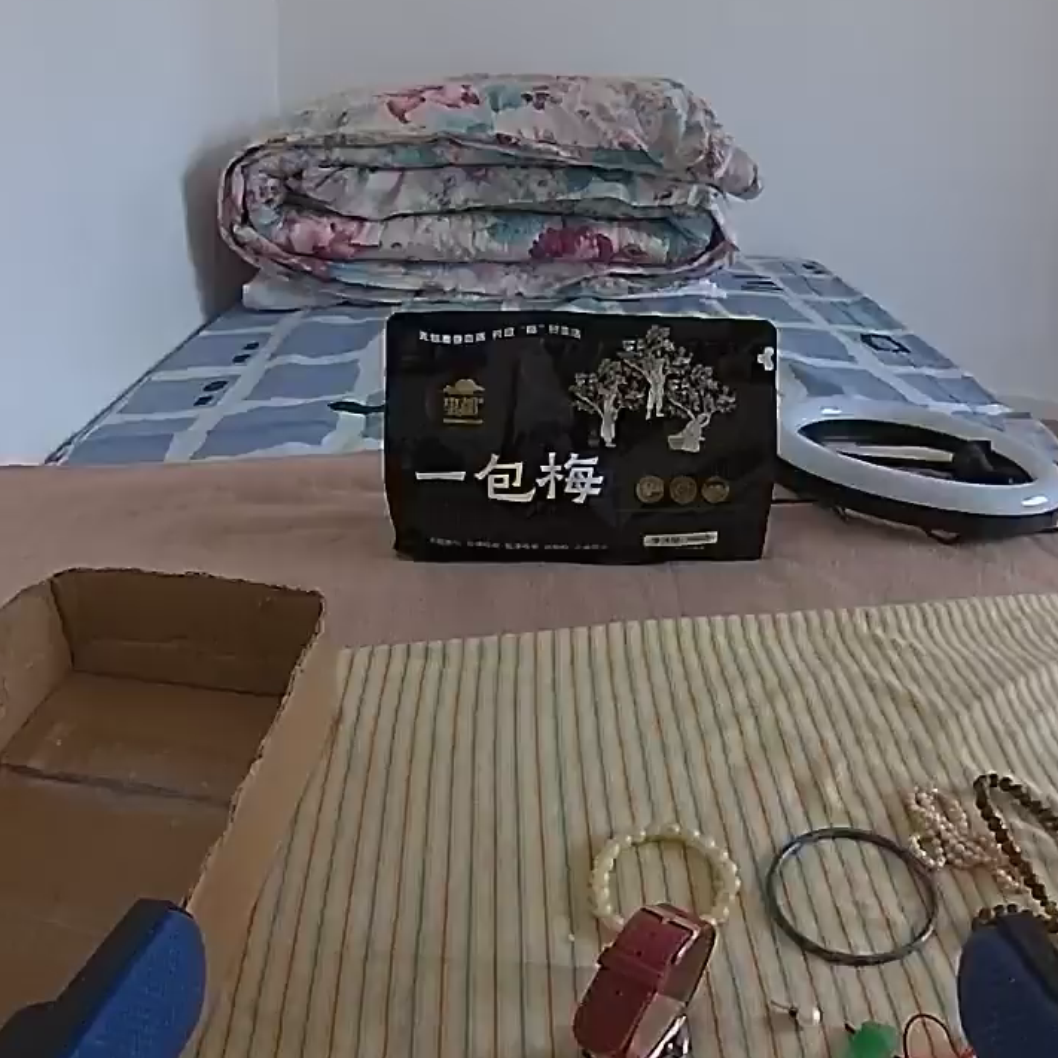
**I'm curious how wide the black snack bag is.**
About 15.0 centimeters across.

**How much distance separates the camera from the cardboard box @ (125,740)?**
Somewhere near 39.9 centimeters.

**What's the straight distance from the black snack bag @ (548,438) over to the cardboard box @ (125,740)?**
I get 29.6 centimeters.

